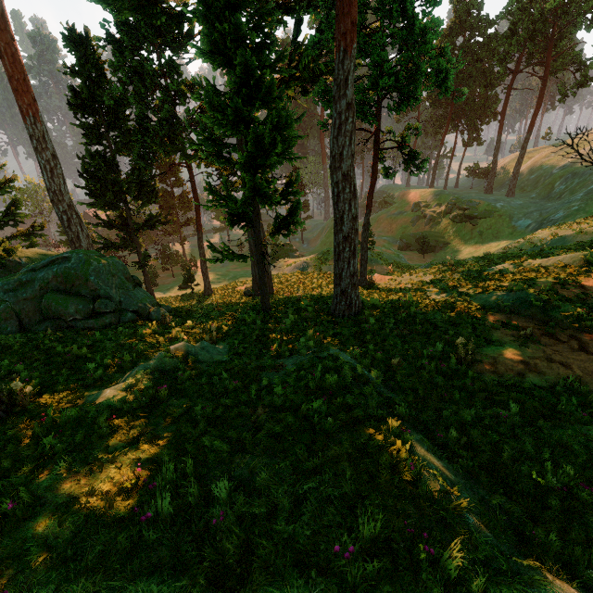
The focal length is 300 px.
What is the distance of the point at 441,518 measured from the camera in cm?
326

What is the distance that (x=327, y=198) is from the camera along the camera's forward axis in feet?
240

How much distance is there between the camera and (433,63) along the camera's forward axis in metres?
15.6

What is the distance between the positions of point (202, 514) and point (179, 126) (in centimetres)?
2754

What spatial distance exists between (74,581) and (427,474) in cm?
399

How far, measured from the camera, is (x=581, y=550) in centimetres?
334

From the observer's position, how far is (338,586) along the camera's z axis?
8.25 feet

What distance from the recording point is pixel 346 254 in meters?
11.2

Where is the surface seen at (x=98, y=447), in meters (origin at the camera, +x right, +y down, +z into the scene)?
(-3.03, 2.32, 4.54)

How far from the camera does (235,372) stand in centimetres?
745

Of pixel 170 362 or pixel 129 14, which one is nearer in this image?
pixel 170 362

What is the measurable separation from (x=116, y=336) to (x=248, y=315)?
18.3 feet

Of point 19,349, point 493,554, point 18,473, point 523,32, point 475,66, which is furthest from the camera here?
point 475,66

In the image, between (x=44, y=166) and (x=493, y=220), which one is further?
(x=493, y=220)

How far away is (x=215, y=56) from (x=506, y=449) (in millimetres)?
13527

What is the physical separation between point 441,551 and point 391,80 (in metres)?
18.9

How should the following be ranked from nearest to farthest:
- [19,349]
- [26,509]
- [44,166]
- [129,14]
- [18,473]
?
[26,509]
[18,473]
[19,349]
[129,14]
[44,166]

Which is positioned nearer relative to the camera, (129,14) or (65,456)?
(65,456)

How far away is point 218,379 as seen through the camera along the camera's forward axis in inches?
276

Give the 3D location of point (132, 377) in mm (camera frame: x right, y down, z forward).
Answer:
(-3770, 1869, 6836)

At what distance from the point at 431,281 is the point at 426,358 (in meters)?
11.2

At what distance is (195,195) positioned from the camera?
3073cm

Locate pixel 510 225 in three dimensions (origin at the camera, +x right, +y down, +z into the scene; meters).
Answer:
(28.53, -9.43, 39.44)
